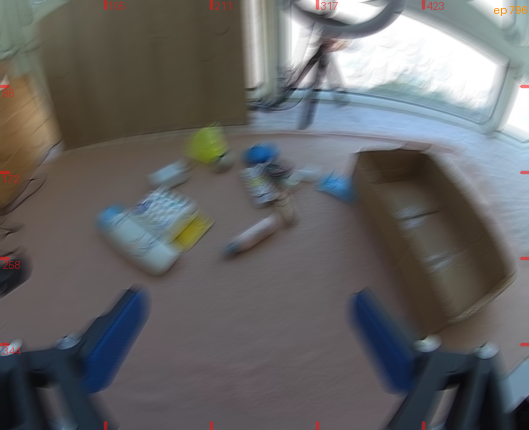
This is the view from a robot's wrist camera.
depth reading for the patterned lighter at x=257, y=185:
36.2 cm
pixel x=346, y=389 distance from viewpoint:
18.8 cm
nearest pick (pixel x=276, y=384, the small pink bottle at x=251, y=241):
Pixel x=276, y=384
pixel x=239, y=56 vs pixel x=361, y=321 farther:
Pixel x=239, y=56
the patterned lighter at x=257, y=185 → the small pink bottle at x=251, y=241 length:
10.4 cm
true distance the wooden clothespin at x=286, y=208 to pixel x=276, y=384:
21.9 cm
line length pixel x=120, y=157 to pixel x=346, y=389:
56.0 cm
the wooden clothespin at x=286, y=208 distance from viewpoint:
32.9 cm
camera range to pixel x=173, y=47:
39.1 cm
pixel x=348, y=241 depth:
30.6 cm
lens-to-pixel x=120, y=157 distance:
44.9 cm
